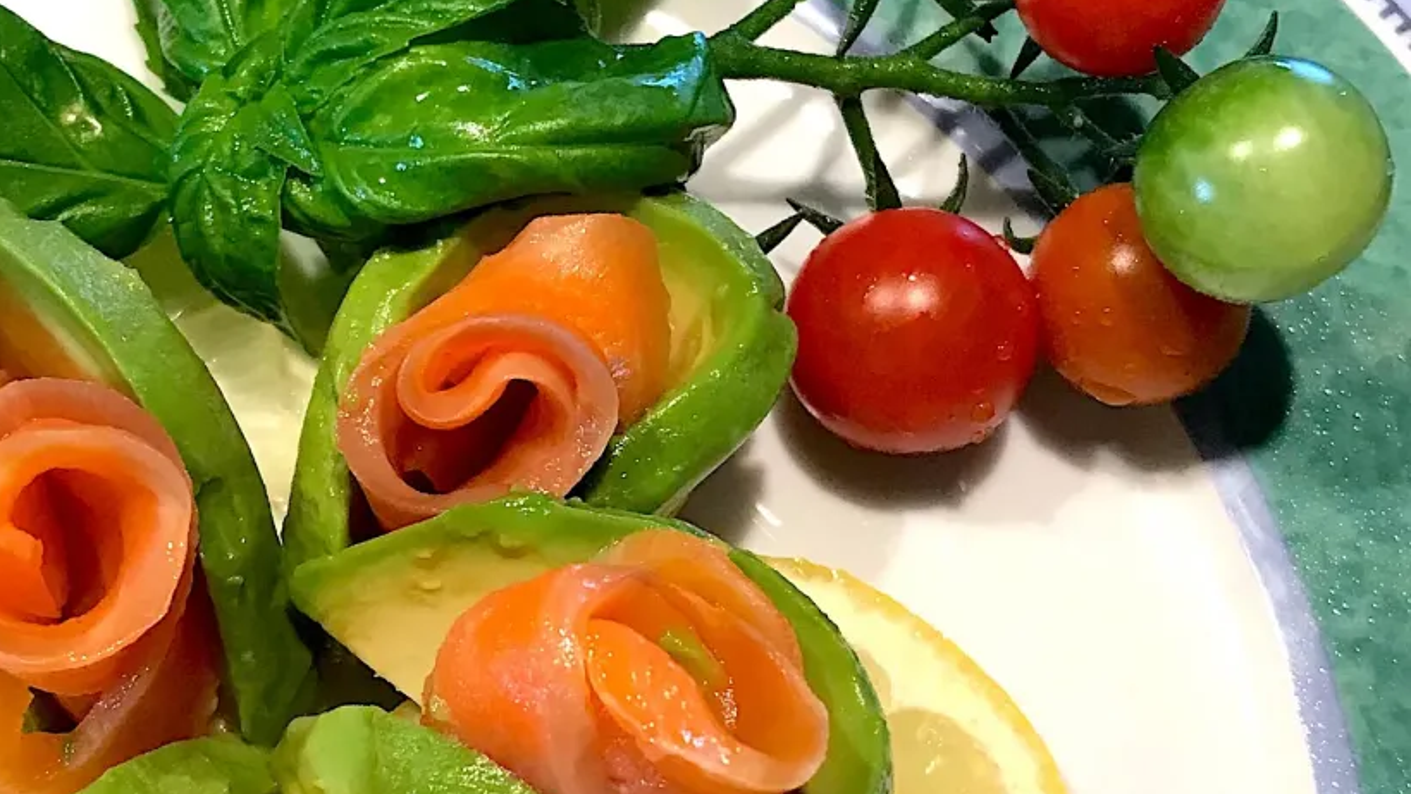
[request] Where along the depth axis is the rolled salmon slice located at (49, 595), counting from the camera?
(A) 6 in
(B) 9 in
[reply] (B) 9 in
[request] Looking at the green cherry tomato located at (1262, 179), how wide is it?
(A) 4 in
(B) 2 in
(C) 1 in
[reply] (C) 1 in
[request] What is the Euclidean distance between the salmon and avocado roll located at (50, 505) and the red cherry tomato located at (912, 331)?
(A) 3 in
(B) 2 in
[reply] (A) 3 in
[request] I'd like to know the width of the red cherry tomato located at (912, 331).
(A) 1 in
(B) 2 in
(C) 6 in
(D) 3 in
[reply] (A) 1 in
